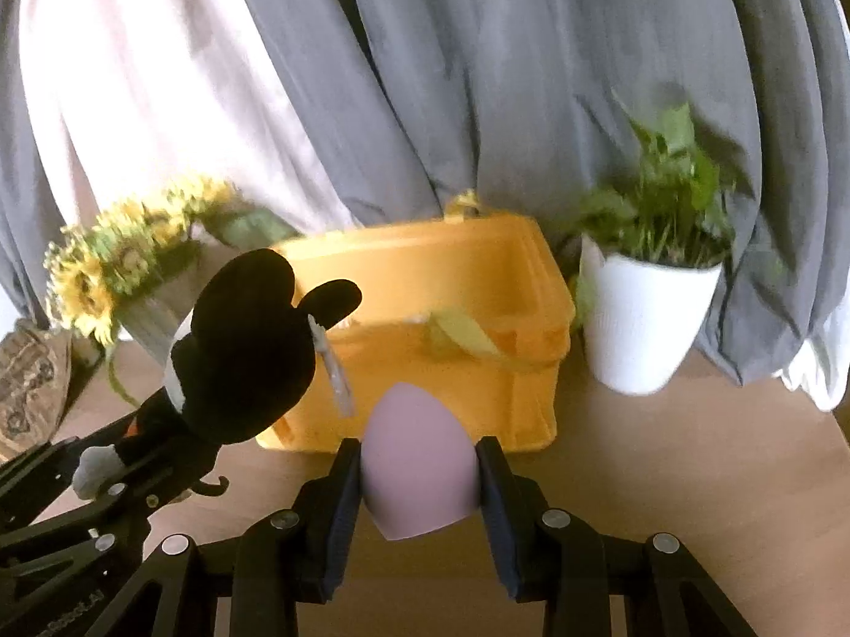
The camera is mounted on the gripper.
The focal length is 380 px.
Pushing the pink egg-shaped sponge over toward the mouse plush: right or left, camera view? left
On a slide of this picture viewed from its reverse side, which way from the pink egg-shaped sponge is the mouse plush, right or left? right
If the photo were a map with north at the top, would the mouse plush be north of the pink egg-shaped sponge? yes
